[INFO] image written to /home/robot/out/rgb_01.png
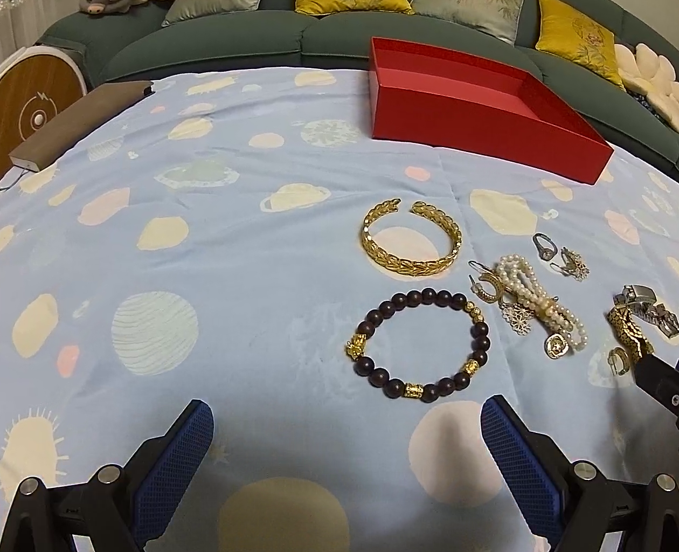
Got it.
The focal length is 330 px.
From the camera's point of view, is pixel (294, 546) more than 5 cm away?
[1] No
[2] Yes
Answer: 2
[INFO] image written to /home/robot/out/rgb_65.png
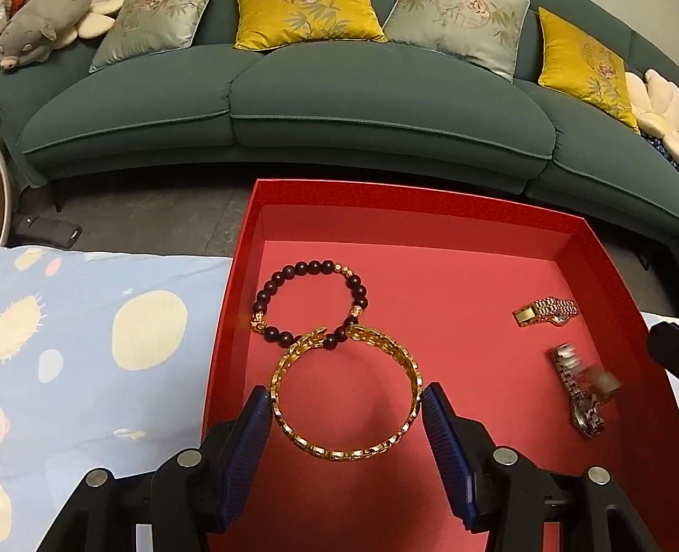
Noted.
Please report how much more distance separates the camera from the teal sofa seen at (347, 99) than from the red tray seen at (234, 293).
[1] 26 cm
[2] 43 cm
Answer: 2
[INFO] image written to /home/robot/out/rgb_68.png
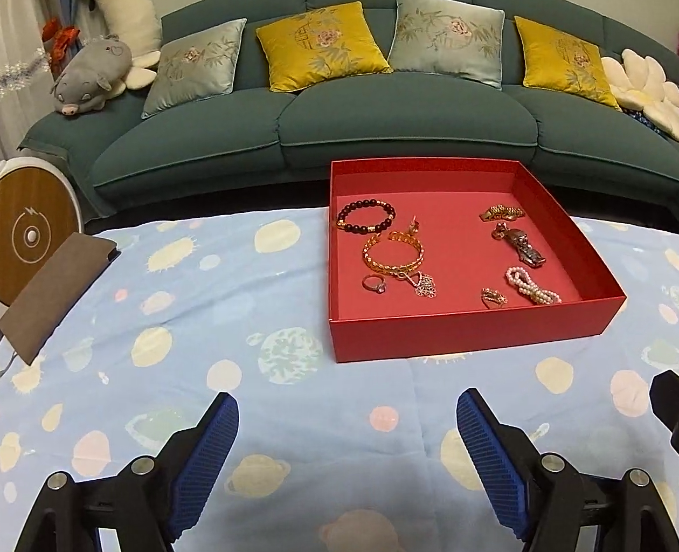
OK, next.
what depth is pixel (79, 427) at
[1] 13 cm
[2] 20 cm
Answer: 2
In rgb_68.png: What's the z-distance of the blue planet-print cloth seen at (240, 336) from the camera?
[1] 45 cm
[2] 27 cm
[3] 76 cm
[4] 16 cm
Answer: 2
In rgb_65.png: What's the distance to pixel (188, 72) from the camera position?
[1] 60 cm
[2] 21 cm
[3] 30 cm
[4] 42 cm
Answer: 1
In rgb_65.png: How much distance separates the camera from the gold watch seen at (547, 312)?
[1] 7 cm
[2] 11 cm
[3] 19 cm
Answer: 3
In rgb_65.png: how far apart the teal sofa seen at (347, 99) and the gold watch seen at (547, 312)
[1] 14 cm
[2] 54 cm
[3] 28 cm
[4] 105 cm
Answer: 2
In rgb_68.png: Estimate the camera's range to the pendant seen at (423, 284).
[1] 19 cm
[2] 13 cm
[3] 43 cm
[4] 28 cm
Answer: 4
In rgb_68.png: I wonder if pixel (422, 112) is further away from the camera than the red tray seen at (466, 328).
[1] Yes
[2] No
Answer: 1
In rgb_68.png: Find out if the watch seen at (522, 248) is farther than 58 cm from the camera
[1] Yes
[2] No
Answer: 2
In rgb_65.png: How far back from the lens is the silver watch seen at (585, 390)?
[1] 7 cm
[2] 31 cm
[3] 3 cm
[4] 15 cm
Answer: 4
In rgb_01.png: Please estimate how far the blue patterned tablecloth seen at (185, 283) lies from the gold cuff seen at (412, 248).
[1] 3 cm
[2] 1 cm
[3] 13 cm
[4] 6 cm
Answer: 3
